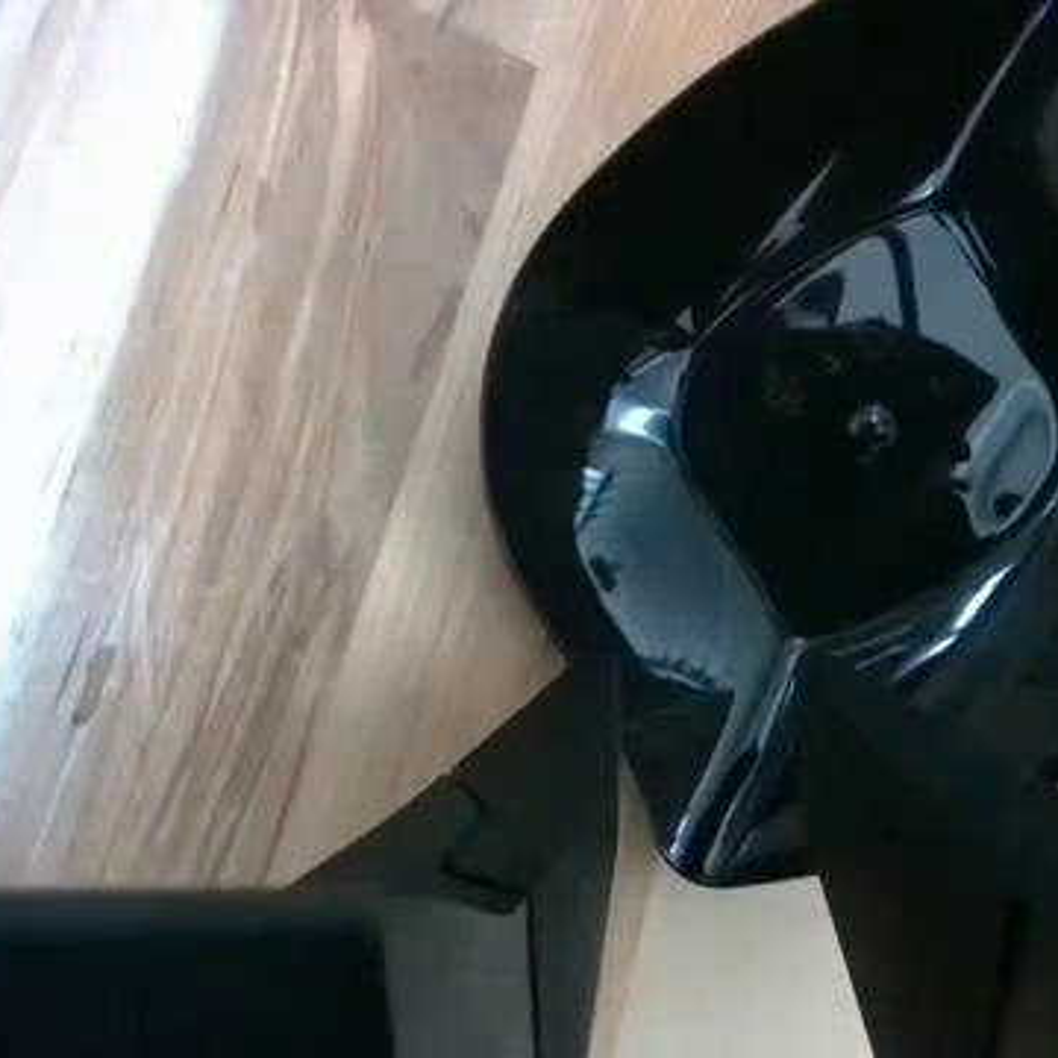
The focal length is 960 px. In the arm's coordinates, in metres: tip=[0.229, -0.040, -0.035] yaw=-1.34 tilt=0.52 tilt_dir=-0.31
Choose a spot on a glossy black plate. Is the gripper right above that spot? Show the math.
Glossy black plate: at (918, 386)
Where the gripper would land: (714, 703)
Error right in the image ~ 0.022 m
Error up in the image ~ 0.037 m
Image right, in the arm's axes = (cos(yaw), sin(yaw)) = (cos(-1.34), sin(-1.34)) = (0.229, -0.973)
Image up, in the arm's axes = (-sin(yaw), cos(yaw)) = (0.973, 0.229)
Move = error right * image right + error up * image up = 0.022 * (0.229, -0.973) + 0.037 * (0.973, 0.229) = (0.041, -0.013) m
New position = tip + move = (0.229, -0.040) + (0.041, -0.013) = (0.270, -0.053) m
Distance to move = sqrt(0.041**2 + (-0.013)**2) = 0.043 m
Lined up (within 0.02 m)? 0.043 >= 0.02, so no
